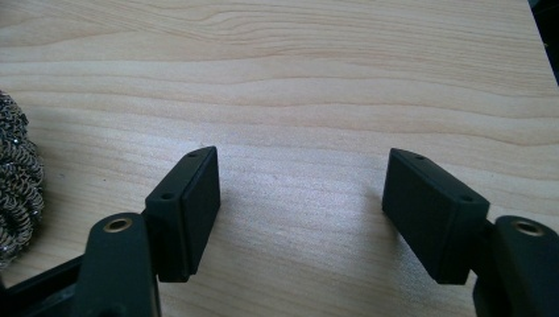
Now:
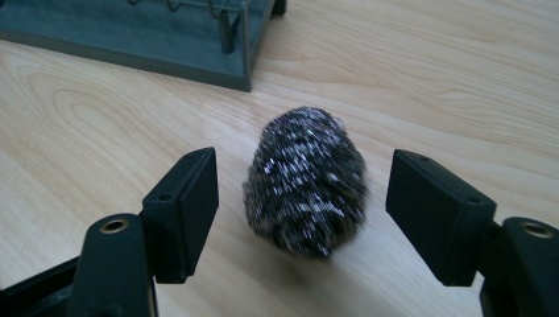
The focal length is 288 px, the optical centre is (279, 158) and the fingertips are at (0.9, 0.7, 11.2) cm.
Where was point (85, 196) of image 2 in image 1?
out of view
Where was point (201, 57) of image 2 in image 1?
out of view
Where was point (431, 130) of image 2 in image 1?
[190, 63]
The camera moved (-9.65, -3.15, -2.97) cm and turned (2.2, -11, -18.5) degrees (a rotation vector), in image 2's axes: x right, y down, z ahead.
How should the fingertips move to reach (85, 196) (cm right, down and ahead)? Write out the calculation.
Match in image 1: out of view, so can't triangulate
Depth by eye ≈ 15.8 cm
Right of the camera ≈ -10.8 cm
Down from the camera ≈ 2.1 cm
Offset = (right, down, depth) − fingertips = (-10.8, 2.1, 15.8) − (0.9, 0.7, 11.2) = (-11.7, 1.4, 4.6) cm
Between the fingers? no
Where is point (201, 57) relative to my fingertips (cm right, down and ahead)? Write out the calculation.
Match in image 1: out of view, so can't triangulate
Depth by eye ≈ 19.0 cm
Right of the camera = (x − centre x) × depth / focal length = (201 − 279) × 19.0 / 288 = -5.1 cm
Down from the camera = (y − centre y) × depth / focal length = (57 − 158) × 19.0 / 288 = -6.7 cm
Offset = (right, down, depth) − fingertips = (-5.1, -6.7, 19.0) − (0.9, 0.7, 11.2) = (-6.0, -7.4, 7.8) cm
Between the fingers? no
